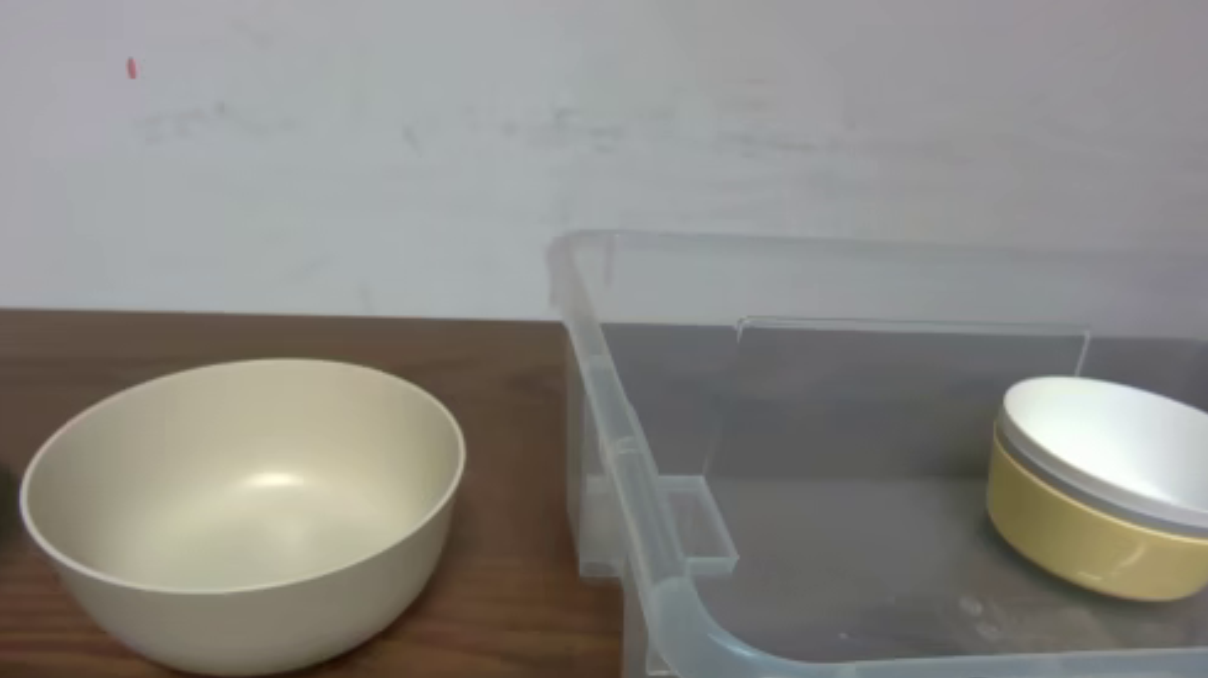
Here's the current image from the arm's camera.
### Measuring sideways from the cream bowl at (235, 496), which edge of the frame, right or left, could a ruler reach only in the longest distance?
right

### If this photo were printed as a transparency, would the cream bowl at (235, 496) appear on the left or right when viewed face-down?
right

